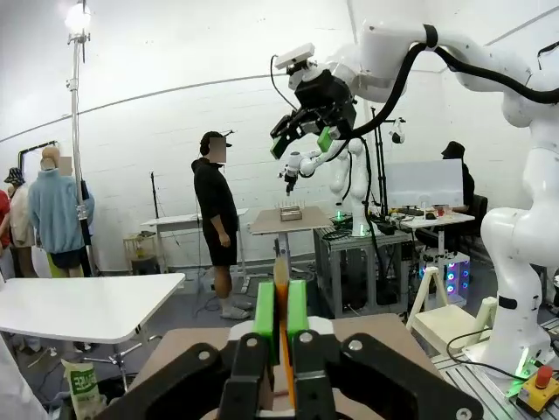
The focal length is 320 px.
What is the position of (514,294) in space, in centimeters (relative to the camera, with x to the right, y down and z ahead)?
(50.7, 16.7, 53.8)

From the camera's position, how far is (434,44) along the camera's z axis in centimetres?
49.2

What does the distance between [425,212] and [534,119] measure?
6.138 feet

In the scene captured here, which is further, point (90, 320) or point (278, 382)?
point (90, 320)

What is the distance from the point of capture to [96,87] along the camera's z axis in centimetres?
388.8

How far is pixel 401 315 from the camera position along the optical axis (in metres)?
2.357

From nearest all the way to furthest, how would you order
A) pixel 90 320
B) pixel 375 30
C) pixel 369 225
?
pixel 375 30
pixel 90 320
pixel 369 225

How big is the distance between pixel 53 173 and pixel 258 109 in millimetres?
2622

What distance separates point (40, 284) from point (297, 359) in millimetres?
1607

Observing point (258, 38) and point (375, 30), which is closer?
point (375, 30)

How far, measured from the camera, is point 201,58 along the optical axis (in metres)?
3.823

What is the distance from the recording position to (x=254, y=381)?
89 mm

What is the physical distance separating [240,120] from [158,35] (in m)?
1.813

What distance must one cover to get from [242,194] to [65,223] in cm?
233.3

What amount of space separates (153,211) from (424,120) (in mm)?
4032

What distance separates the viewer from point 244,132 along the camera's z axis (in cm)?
396.3

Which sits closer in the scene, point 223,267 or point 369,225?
point 369,225

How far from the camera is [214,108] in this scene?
3926mm

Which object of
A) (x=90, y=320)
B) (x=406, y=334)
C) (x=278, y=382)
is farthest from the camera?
(x=90, y=320)

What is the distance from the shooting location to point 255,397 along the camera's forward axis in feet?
0.273

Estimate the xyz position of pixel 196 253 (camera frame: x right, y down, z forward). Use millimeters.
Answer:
(-1121, 488, 4156)

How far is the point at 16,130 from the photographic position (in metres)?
3.957

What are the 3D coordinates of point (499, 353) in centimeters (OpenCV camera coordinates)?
(52.3, 32.4, 57.8)
